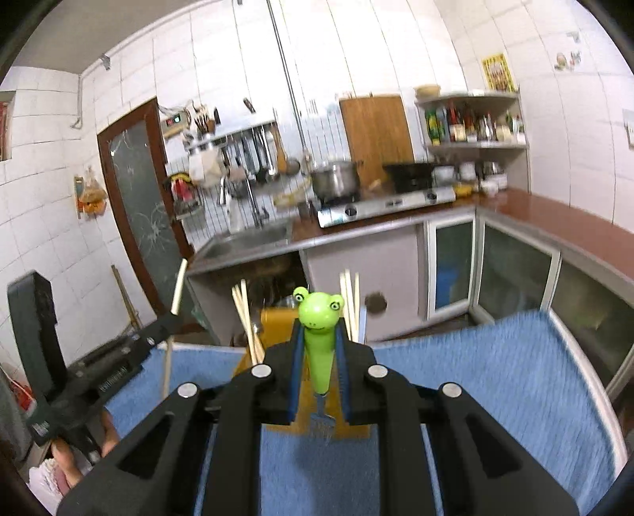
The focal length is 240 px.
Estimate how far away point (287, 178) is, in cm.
144.2
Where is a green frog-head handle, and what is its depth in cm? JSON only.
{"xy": [320, 309], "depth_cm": 10.7}
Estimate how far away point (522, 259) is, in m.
0.767
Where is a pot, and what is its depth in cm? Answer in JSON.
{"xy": [335, 180], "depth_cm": 112.3}
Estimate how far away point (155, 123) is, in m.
1.204
